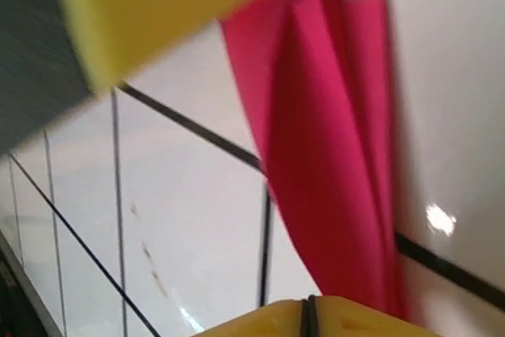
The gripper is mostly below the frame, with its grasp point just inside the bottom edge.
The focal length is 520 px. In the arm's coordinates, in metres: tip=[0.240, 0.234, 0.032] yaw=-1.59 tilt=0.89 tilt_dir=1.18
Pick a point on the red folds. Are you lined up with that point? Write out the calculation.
Red folds: at (326, 141)
Where the gripper would land if lowered vertically: (380, 290)
Error right in the picture ≈ -0.016 m
Error up in the picture ≈ 0.029 m
Picture right, in the arm's axes = (cos(yaw), sin(yaw)) = (cos(-1.59), sin(-1.59)) = (-0.019, -1.000)
Picture up, in the arm's axes = (-sin(yaw), cos(yaw)) = (1.000, -0.019)
Move = error right · picture right + error up · picture up = -0.016 · (-0.019, -1.000) + 0.029 · (1.000, -0.019) = (0.029, 0.015) m
New position = tip + move = (0.240, 0.234) + (0.029, 0.015) = (0.269, 0.249) m
Length of the move = √(0.029² + 0.015²) = 0.033 m
Lined up (within 0.02 m)? 0.033 ≥ 0.02, so no
